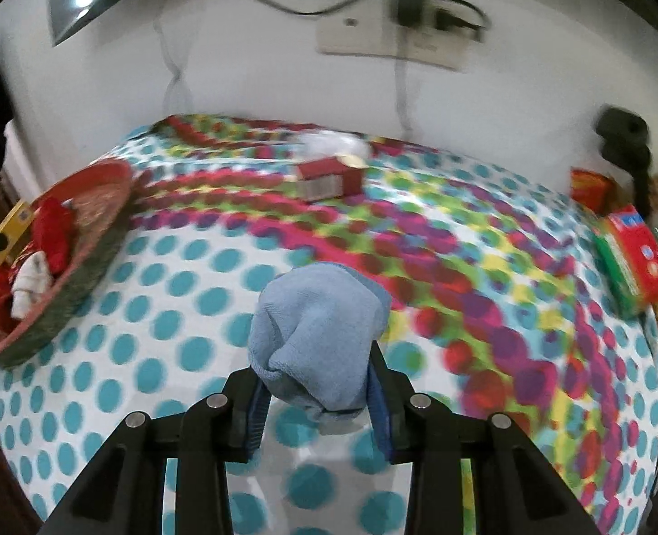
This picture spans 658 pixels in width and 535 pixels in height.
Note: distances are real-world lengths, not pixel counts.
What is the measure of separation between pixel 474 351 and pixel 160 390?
190 mm

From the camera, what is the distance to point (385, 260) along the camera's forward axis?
7.73 inches

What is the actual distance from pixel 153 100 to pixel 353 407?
515mm

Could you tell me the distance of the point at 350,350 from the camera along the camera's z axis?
9.6cm

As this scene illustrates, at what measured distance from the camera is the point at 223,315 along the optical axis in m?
0.17

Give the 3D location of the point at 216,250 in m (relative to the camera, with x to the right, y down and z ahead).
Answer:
(-0.088, -0.013, 0.207)

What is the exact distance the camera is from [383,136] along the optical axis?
1.112ft

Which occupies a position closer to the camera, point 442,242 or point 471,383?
point 471,383

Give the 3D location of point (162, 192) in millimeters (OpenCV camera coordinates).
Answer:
(-192, -89, 275)

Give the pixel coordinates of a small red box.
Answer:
(328,180)

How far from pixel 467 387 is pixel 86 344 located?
26.2 centimetres

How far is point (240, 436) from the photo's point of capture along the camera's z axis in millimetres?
64

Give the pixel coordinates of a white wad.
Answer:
[332,143]

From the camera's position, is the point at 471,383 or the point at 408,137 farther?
the point at 408,137

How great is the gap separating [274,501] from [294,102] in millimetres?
406

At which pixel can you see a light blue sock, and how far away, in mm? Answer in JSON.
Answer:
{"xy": [319, 332], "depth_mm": 92}

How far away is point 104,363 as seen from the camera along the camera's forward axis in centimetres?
13.8

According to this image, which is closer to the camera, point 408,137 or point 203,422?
point 203,422

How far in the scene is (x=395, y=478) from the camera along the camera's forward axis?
0.10m

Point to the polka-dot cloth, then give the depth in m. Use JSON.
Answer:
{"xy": [160, 377], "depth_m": 0.137}

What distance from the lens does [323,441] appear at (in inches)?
4.66

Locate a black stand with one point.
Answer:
[627, 150]
